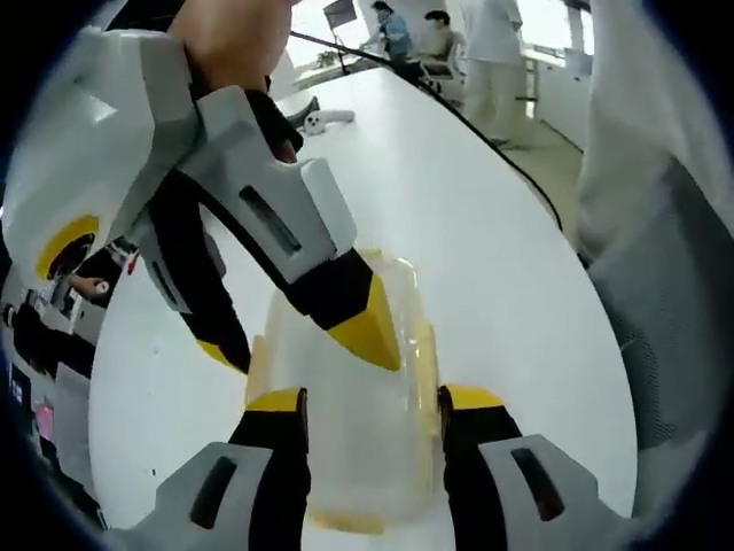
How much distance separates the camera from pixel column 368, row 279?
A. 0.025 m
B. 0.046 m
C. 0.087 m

C.

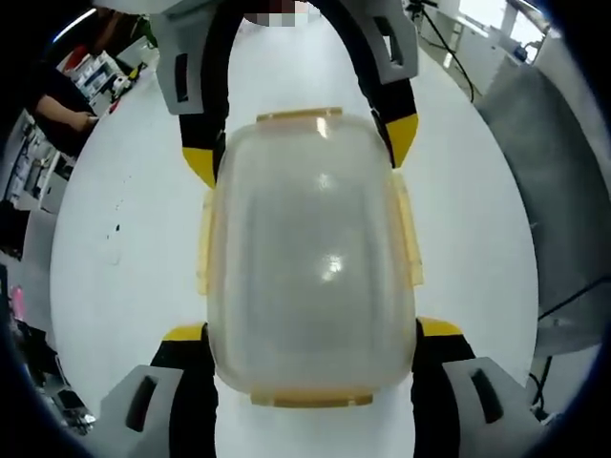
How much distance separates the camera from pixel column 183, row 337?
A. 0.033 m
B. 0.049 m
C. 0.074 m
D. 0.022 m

C.

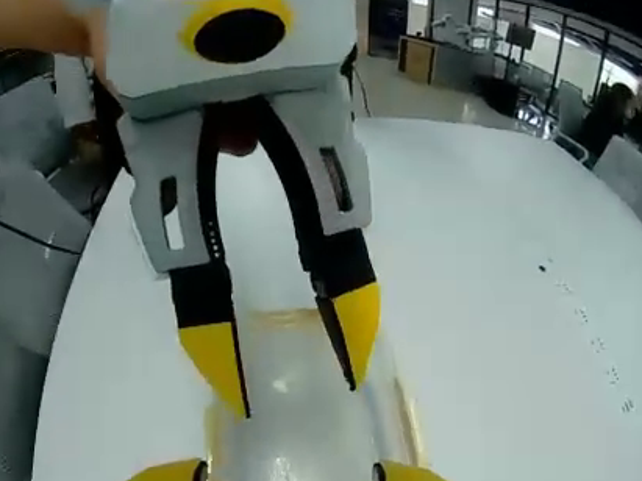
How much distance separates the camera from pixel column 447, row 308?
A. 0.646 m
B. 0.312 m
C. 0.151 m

B.

